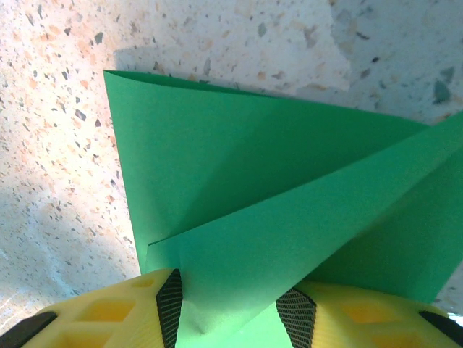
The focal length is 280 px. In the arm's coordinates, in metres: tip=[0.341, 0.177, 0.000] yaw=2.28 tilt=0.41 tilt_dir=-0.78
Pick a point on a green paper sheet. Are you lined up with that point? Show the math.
Green paper sheet: pixel (249, 188)
Spot straight below the gripper: (236, 282)
Error right in the image ≈ 0.004 m
Error up in the image ≈ 0.036 m
Image right, in the arm's axes = (cos(yaw), sin(yaw)) = (cos(2.28), sin(2.28)) = (-0.651, 0.759)
Image up, in the arm's axes = (-sin(yaw), cos(yaw)) = (-0.759, -0.651)
Move = error right × image right + error up × image up = 0.004 × (-0.651, 0.759) + 0.036 × (-0.759, -0.651) = (-0.030, -0.020) m
Goal = tip + move = (0.341, 0.177) + (-0.030, -0.020) = (0.311, 0.157) m
Distance to move = √((-0.030)² + (-0.020)²) = 0.036 m
Lined up (within 0.02 m)? 0.036 ≥ 0.02, so no
